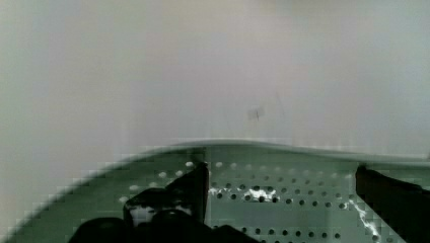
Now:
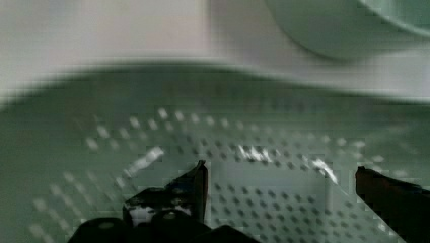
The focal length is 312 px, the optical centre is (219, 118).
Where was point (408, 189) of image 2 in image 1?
on the gripper
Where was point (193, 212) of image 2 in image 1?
on the gripper
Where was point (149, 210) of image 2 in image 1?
on the gripper
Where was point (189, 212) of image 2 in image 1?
on the gripper
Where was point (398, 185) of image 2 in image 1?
on the gripper
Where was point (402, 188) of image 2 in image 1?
on the gripper
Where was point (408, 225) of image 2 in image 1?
on the gripper
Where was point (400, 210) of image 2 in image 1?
on the gripper
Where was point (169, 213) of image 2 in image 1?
on the gripper
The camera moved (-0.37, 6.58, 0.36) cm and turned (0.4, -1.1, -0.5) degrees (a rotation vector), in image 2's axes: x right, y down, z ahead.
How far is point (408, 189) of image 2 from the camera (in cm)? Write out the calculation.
In image 1: it moves with the camera, so can't triangulate
Depth ~ 13.1 cm
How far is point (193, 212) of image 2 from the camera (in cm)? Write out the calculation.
In image 1: it moves with the camera, so can't triangulate
Depth ~ 11.1 cm
